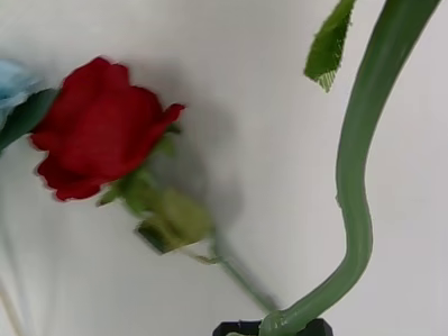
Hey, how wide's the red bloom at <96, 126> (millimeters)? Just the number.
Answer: 56
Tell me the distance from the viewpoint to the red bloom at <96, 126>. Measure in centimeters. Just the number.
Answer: 23.5
